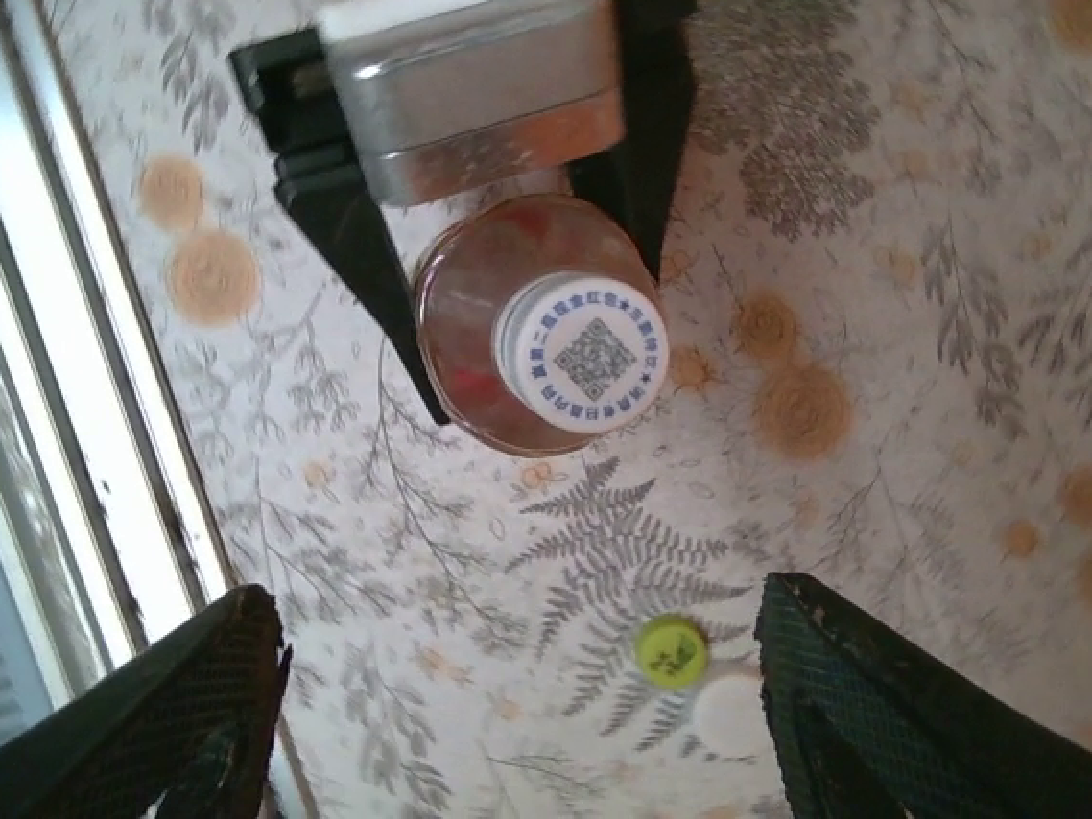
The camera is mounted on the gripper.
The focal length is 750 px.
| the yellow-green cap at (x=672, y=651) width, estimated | 1.3 inches. |
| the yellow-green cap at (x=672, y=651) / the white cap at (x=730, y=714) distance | 1.7 inches. |
